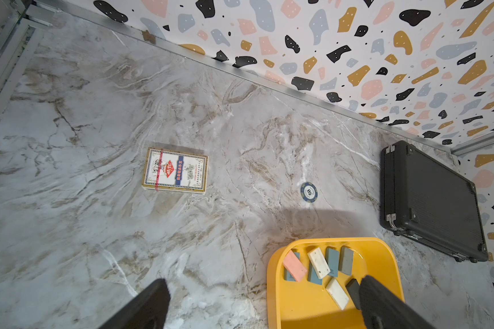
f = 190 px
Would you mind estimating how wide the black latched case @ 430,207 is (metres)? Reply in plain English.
The real-world width of the black latched case @ 430,207 is close to 0.304 m.
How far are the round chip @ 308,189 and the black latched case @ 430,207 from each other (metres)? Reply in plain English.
Measured in 3D, the distance from the round chip @ 308,189 to the black latched case @ 430,207 is 0.291 m.
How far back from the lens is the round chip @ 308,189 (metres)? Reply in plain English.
The depth of the round chip @ 308,189 is 0.396 m.
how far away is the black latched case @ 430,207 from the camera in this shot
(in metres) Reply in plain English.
The camera is separated from the black latched case @ 430,207 by 0.435 m.
